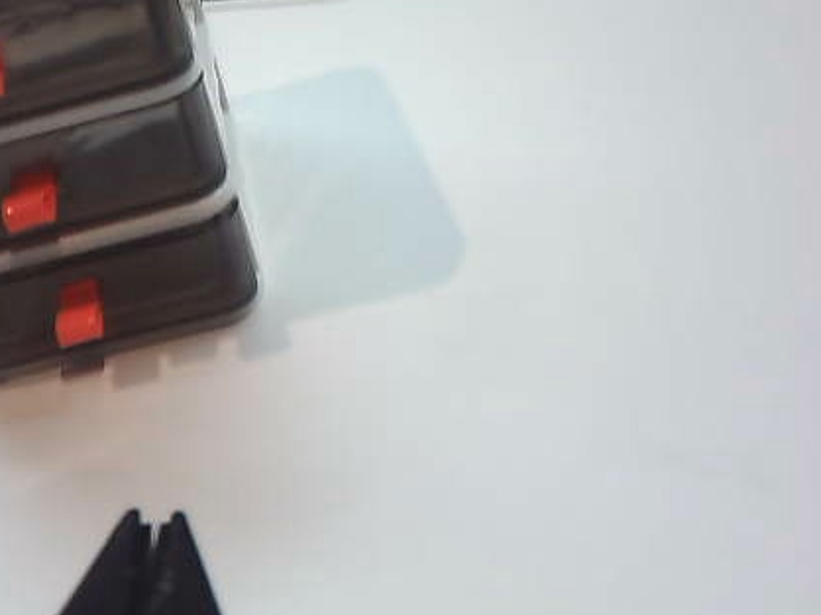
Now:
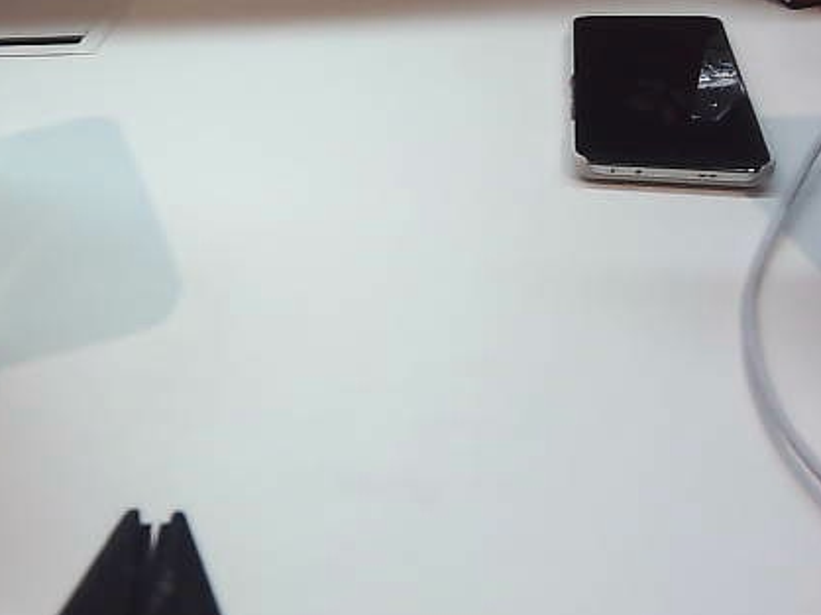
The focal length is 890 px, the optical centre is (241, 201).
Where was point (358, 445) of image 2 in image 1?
[684, 420]
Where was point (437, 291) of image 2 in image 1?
[761, 257]
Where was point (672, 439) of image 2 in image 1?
out of view
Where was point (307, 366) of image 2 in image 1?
[616, 333]
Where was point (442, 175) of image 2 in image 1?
[756, 126]
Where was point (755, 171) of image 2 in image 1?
out of view
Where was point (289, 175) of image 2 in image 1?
[573, 127]
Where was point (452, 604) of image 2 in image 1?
[809, 595]
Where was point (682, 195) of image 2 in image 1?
out of view
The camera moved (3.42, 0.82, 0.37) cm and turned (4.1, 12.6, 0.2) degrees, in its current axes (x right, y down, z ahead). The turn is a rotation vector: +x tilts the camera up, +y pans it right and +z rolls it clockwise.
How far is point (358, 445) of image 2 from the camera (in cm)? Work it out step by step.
In image 1: (684, 420)
Lens distortion: small
Corrected for the turn = (684, 420) rotated by (-4.1, -12.6, -0.2) degrees = (467, 468)
Shift in x = 467 − 358 = 109 px
Pixels from centre = 467 − 241 = 226 px
Depth = (focal length × move right − pixels from centre × move ahead) ÷ shift = (890 × 3.42 − 226 × 0.37) ÷ 109 = (3043.8 − 83.62) ÷ 109 = 2960.18 ÷ 109 = 27.2 cm
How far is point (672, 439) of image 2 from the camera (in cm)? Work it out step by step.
In image 1: out of view, so can't triangulate
Depth by eye ≈ 26.5 cm
